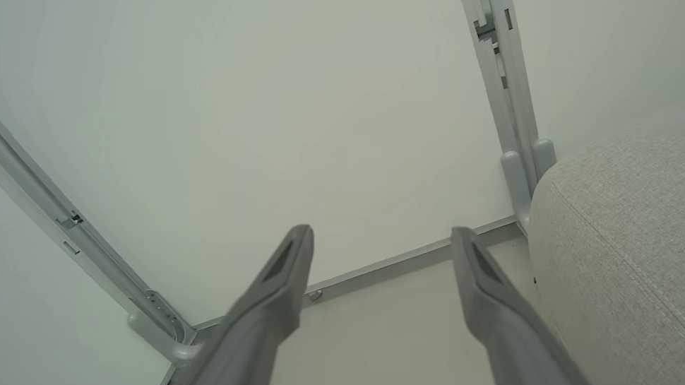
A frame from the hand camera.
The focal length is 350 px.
Of pixel (625,165) and pixel (251,73), the one sitting further away is pixel (251,73).
Pixel (414,305) lies at roughly 75 centimeters from the camera.
The straight-line distance between pixel (414,305) and pixel (183,215) is 55 centimeters.
The distance from the camera to pixel (183,215) is 80 centimeters.
The z-distance from the camera to pixel (75,25) is 64 centimeters.
From the lens, pixel (116,370) is about 72 centimeters away.
From the viewpoint of this photo, pixel (323,374) is 70 centimeters away.
